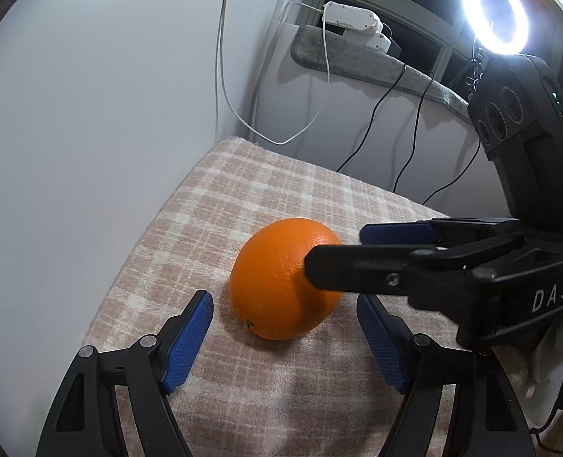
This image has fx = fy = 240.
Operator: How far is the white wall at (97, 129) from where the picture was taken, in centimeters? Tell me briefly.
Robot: Looking through the camera, the white wall at (97, 129) is about 7.8 centimeters away.
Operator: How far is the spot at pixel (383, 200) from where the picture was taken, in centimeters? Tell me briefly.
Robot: Looking through the camera, the spot at pixel (383, 200) is about 28.1 centimeters away.
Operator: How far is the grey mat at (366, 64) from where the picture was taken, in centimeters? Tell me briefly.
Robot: Looking through the camera, the grey mat at (366, 64) is about 33.0 centimeters away.
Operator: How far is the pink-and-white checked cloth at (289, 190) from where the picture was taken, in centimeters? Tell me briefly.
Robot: Looking through the camera, the pink-and-white checked cloth at (289, 190) is about 24.3 centimeters away.
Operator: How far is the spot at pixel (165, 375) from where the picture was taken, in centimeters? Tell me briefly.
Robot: Looking through the camera, the spot at pixel (165, 375) is about 6.0 centimeters away.
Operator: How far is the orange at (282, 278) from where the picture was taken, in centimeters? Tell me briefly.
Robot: Looking through the camera, the orange at (282, 278) is about 10.4 centimeters away.
